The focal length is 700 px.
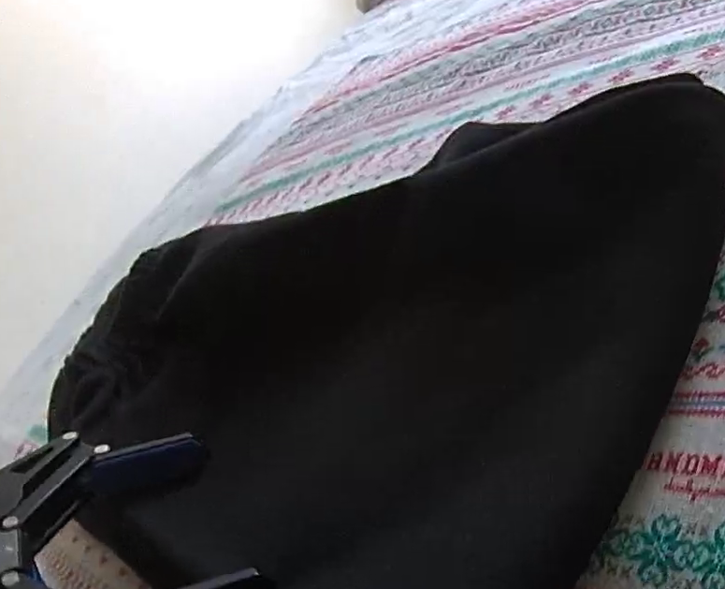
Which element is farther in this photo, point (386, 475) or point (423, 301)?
point (423, 301)

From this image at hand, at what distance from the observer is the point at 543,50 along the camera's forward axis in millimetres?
495

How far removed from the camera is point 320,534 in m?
0.208

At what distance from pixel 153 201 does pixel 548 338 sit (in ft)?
5.422

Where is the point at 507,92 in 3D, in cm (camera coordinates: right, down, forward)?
(9.3, -14.2, 46.4)

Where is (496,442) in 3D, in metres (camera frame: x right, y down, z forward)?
(0.037, 0.040, 0.187)

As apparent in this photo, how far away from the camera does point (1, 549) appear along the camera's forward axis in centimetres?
21.3

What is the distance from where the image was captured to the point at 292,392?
279 millimetres

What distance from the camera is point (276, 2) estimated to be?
2.036 m

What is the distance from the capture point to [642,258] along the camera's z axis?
0.654ft

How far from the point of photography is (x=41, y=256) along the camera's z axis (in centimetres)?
151.4

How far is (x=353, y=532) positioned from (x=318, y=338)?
10.5 centimetres

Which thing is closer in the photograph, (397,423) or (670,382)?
(670,382)

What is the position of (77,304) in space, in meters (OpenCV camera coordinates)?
(-0.408, -0.002, 0.945)

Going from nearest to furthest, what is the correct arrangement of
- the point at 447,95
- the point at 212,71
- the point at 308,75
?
the point at 447,95 → the point at 308,75 → the point at 212,71

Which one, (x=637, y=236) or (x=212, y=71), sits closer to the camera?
(x=637, y=236)

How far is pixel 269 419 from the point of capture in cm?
27.6

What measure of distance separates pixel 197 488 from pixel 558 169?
0.185 meters

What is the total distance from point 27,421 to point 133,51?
1.319 metres

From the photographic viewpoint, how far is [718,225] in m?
0.198

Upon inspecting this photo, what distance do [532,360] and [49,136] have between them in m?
1.634

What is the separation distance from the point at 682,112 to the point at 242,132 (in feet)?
2.956

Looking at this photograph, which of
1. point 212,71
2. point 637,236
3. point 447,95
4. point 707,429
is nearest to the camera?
point 707,429
